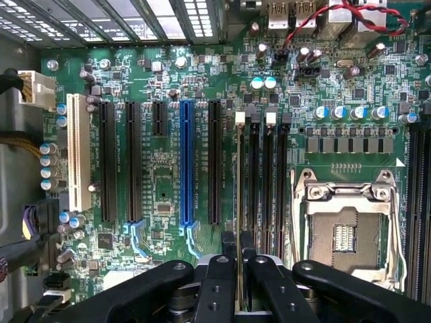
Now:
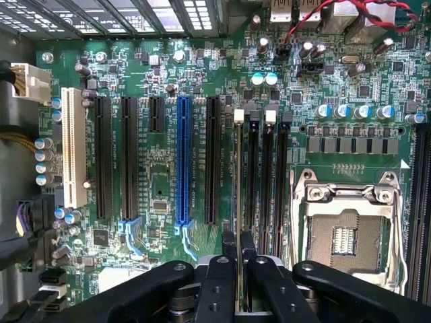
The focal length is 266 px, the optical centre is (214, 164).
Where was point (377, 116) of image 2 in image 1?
[372, 117]
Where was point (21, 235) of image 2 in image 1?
[28, 238]
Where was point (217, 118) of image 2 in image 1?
[219, 121]
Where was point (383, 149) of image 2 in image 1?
[379, 148]
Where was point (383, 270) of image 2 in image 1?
[383, 266]
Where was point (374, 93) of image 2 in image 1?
[369, 95]
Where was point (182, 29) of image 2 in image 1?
[183, 37]
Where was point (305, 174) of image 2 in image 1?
[305, 174]
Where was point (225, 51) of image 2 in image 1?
[226, 57]
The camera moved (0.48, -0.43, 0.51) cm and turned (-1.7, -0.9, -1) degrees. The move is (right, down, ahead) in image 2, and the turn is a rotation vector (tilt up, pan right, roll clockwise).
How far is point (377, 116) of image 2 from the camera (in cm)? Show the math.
Match in image 1: (372, 117)
Lens distortion: small
Without the rotation = (372, 117) rotated by (1.7, 0.9, 1) degrees = (379, 111)
Parallax in y = 111 - 116 = -5 px, too small to triangulate
Depth by eye: about 18.0 cm
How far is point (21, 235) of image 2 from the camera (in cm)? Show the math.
Match in image 1: (28, 238)
Lens distortion: small
Without the rotation = (28, 238) rotated by (1.7, 0.9, 1) degrees = (34, 226)
Parallax in x = 34 - 21 = 13 px
Pixels from centre = 34 - 214 = -180 px
Depth = (focal length * move right - pixels from centre * move ahead) / parallax = (266 * 0.48 - (-180) * 0.51) / 13 = (127.68 - (-91.8)) / 13 = 219.48 / 13 = 16.9 cm
